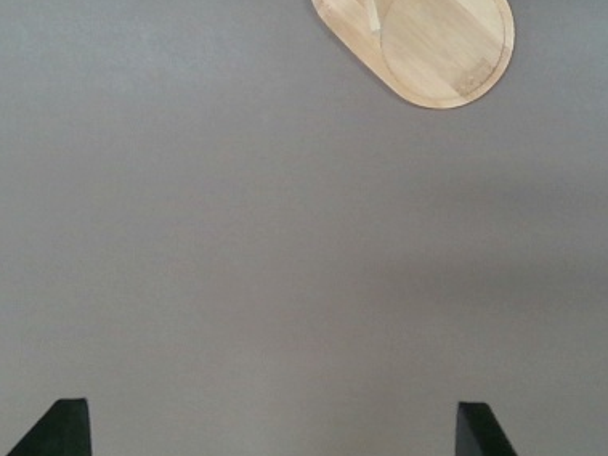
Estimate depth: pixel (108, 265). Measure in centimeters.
around 65.7 centimeters
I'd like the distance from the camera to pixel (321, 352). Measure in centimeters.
around 66.7 centimeters
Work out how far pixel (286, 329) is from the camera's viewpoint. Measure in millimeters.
around 664 millimeters
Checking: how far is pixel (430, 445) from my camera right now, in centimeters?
around 68.4 centimeters
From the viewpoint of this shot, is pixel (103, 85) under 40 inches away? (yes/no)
yes
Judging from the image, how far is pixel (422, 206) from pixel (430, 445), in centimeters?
around 26.5 centimeters
